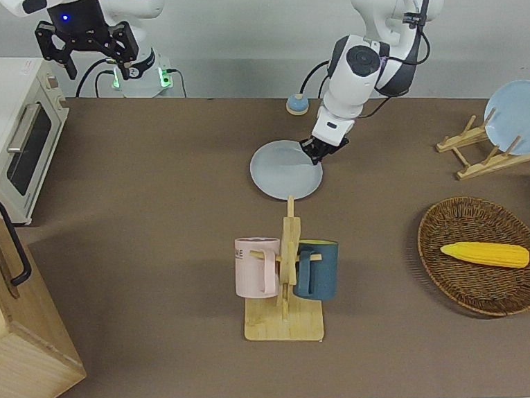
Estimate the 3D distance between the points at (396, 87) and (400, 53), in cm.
7.0
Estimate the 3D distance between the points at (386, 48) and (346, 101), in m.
0.156
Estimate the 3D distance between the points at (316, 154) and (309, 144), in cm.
5.3
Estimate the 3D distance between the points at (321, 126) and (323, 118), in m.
0.020
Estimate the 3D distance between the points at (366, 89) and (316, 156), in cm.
27.0
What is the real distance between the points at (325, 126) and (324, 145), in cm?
11.8
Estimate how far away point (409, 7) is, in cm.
87.8
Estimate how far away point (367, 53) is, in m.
0.827
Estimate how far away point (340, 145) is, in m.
1.067
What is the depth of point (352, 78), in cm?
82.3
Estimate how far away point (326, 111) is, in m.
0.919
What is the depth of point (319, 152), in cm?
104.8
